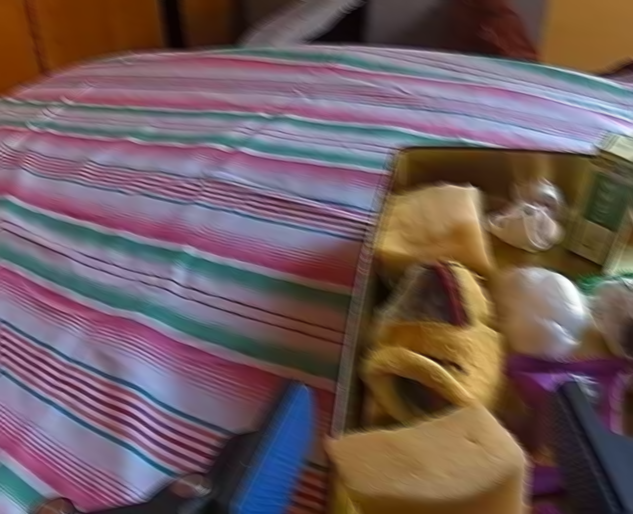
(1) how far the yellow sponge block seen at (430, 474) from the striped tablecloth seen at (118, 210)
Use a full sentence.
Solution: The distance of the yellow sponge block seen at (430, 474) from the striped tablecloth seen at (118, 210) is about 315mm.
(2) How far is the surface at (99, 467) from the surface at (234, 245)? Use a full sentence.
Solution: The surface at (234, 245) lies at a distance from the surface at (99, 467) of about 162mm.
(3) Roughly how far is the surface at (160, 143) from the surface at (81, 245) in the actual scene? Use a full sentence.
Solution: In the real scene, the surface at (160, 143) and the surface at (81, 245) are separated by 134mm, point to point.
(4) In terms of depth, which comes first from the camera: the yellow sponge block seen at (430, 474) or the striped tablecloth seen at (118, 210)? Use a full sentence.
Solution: The nearer to the camera, of the yellow sponge block seen at (430, 474) and the striped tablecloth seen at (118, 210), is the yellow sponge block.
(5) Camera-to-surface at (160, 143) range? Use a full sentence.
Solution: In this image, the depth of the surface at (160, 143) is roughly 431mm.
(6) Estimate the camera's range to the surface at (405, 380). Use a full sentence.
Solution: From where the picture was taken, the surface at (405, 380) is about 194mm away.
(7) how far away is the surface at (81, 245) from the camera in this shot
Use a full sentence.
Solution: The range from the camera to the surface at (81, 245) is 339mm.
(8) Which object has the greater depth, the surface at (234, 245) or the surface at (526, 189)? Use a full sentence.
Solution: Ranking the surface at (234, 245) and the surface at (526, 189) by depth, the farther comes out as the surface at (234, 245).
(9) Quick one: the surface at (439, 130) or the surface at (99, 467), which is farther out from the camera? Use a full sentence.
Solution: Between the surface at (99, 467) and the surface at (439, 130), the more distant from the lens is the surface at (439, 130).
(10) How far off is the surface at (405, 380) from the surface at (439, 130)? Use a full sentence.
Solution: From the surface at (439, 130) to the surface at (405, 380) it is 259mm.
